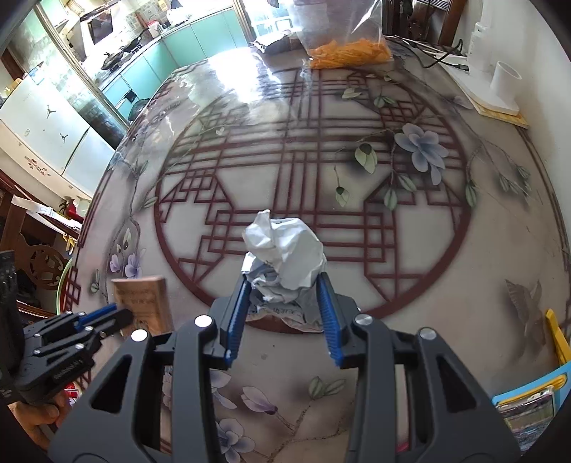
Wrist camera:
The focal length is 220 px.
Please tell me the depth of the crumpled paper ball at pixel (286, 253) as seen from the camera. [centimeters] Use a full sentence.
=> The crumpled paper ball at pixel (286, 253) appears at a camera distance of 10.8 cm.
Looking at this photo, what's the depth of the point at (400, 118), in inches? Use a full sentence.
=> The depth of the point at (400, 118) is 9.4 in.
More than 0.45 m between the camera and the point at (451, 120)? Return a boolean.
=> False
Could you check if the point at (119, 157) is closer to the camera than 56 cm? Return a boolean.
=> True
